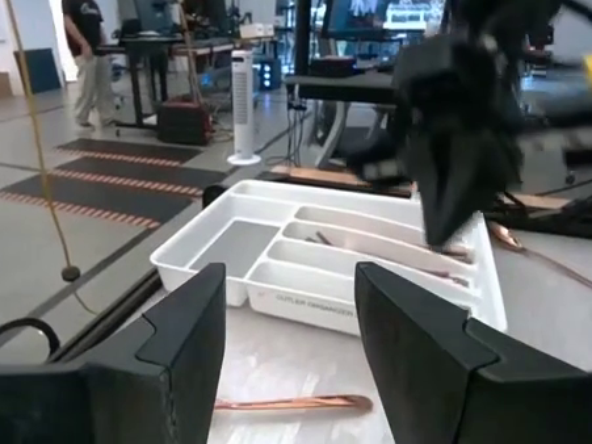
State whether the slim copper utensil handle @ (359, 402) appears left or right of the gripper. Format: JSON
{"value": "right"}
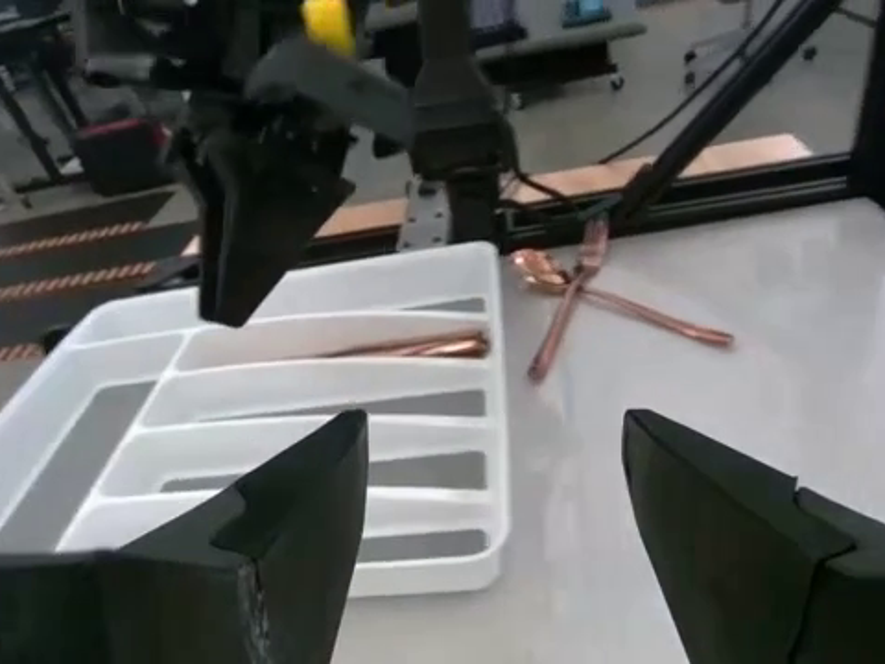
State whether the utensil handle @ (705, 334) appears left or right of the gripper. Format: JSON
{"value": "right"}
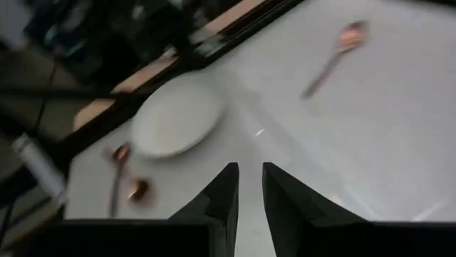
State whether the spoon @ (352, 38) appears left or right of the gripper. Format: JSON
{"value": "right"}
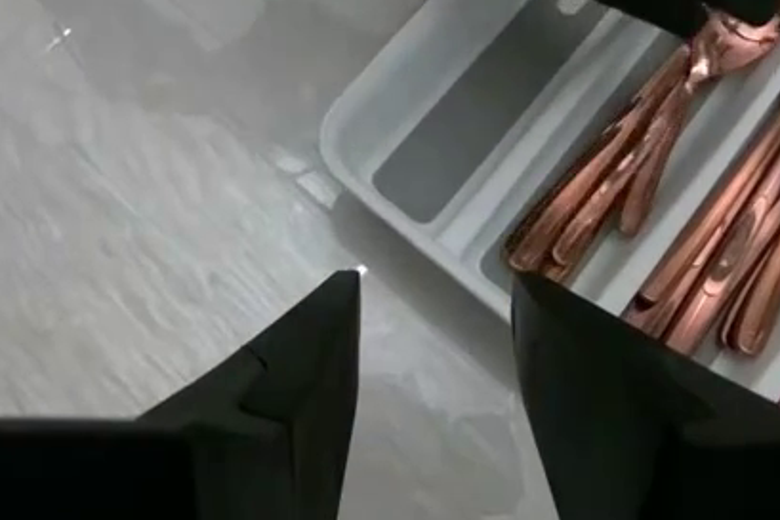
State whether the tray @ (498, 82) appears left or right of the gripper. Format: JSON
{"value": "right"}
